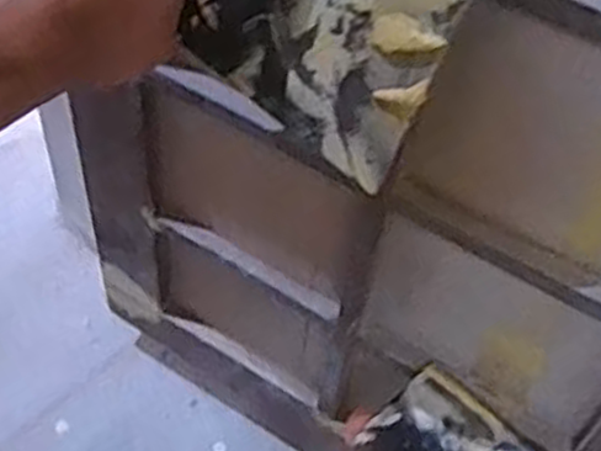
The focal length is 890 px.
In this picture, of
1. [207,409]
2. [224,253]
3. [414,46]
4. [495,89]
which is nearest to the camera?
[414,46]

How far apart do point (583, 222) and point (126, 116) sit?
25.5cm

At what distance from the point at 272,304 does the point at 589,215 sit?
25.1cm

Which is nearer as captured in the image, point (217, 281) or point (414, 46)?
point (414, 46)

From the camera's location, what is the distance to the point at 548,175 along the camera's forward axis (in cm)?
37.9

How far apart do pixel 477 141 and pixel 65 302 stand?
49.5 cm

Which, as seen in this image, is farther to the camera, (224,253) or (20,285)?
(20,285)

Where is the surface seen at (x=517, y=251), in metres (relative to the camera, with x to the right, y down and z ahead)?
(0.098, 0.012, 0.413)

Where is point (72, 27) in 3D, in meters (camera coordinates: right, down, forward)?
(-0.079, -0.069, 0.304)

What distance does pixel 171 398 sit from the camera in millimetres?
739

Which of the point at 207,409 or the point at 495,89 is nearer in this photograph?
the point at 495,89

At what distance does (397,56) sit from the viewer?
31.3cm

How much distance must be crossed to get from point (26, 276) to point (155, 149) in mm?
319

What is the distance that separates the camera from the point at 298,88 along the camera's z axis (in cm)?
33.7

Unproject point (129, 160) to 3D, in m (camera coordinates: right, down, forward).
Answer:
(-0.104, -0.039, 0.537)

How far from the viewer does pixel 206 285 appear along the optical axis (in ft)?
1.991

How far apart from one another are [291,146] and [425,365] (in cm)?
15.8

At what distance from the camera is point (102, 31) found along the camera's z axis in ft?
1.018

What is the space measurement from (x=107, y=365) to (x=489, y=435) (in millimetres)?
371

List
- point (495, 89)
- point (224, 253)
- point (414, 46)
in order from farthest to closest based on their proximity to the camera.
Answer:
1. point (224, 253)
2. point (495, 89)
3. point (414, 46)

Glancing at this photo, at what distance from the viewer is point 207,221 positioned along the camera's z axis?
549 mm

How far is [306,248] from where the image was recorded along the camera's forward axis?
524 millimetres

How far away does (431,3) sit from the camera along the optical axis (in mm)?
299
